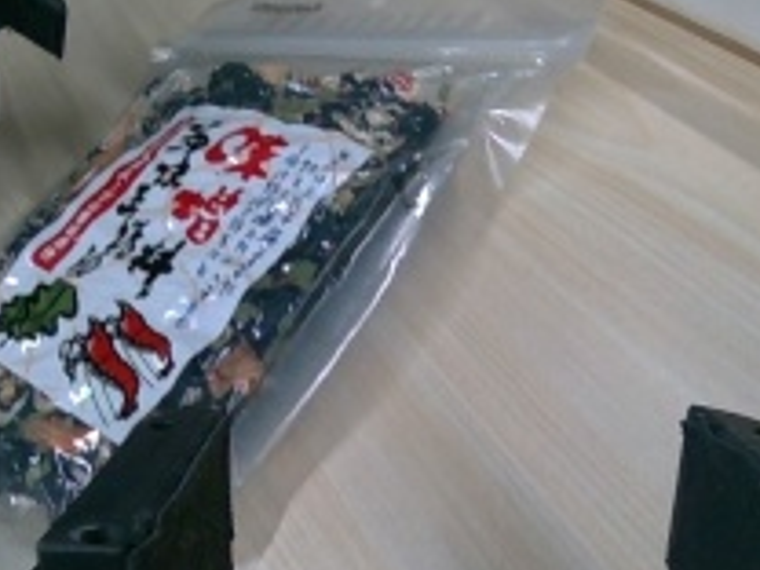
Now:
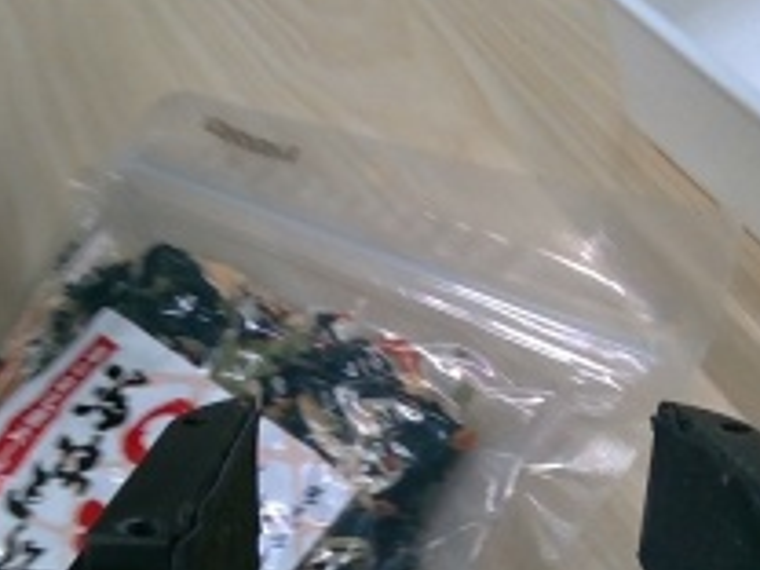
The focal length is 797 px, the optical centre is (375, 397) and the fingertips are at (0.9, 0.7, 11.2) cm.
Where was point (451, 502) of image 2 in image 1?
[437, 138]
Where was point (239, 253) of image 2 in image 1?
[282, 62]
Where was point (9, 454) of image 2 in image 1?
[117, 187]
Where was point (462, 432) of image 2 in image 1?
[443, 112]
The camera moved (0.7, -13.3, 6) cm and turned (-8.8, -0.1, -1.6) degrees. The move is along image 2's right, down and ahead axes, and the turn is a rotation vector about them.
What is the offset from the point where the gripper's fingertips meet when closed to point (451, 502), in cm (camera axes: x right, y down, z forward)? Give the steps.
In image 1: (437, 138)
Lens distortion: small
Without the rotation = (437, 138) rotated by (8.8, 0.1, 1.6) degrees = (452, -4)
Disparity in y = -4 - 502 = -506 px
Pixels from centre = -4 - 397 = -401 px
Depth = (focal length * move down - pixels from centre * move ahead) / disparity = (797 * (-13.3) - (-401) * 6) / (-506) = (-10600.1 - (-2406)) / (-506) = -8194.1 / (-506) = 16.2 cm
Right of the camera = (x - centre x) * depth / focal length = (451 - 375) * 16.2 / 797 = 1.5 cm
Down from the camera = (y - centre y) * depth / focal length = (502 - 397) * 16.2 / 797 = 2.1 cm
Offset = (right, down, depth) - fingertips = (1.5, 2.1, 16.2) - (0.9, 0.7, 11.2) = (0.6, 1.4, 5.0) cm
Between the fingers? no
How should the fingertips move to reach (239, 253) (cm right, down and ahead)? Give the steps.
In image 1: (282, 62)
Lens distortion: small
Without the rotation = (282, 62) rotated by (8.8, 0.1, 1.6) degrees = (288, -96)
Disparity in y = -96 - 253 = -349 px
Pixels from centre = -96 - 397 = -493 px
Depth = (focal length * move down - pixels from centre * move ahead) / disparity = (797 * (-13.3) - (-493) * 6) / (-349) = (-10600.1 - (-2958)) / (-349) = -7642.1 / (-349) = 21.9 cm
Right of the camera = (x - centre x) * depth / focal length = (239 - 375) * 21.9 / 797 = -3.7 cm
Down from the camera = (y - centre y) * depth / focal length = (253 - 397) * 21.9 / 797 = -4.0 cm
Offset = (right, down, depth) - fingertips = (-3.7, -4.0, 21.9) - (0.9, 0.7, 11.2) = (-4.6, -4.7, 10.7) cm
Between the fingers? no
